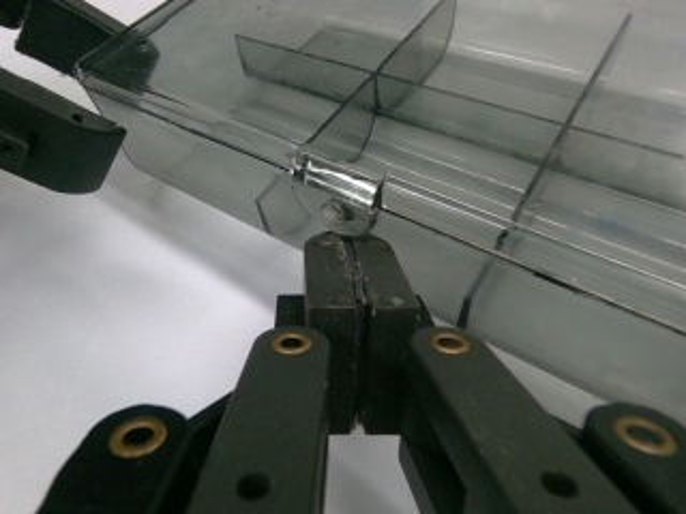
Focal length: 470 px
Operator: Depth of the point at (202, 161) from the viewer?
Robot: 11cm
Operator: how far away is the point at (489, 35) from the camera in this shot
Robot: 18cm
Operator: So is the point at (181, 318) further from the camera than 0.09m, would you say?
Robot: yes
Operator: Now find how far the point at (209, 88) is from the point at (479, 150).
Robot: 10cm
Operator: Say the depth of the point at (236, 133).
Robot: 10cm
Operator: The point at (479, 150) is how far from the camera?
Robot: 15cm
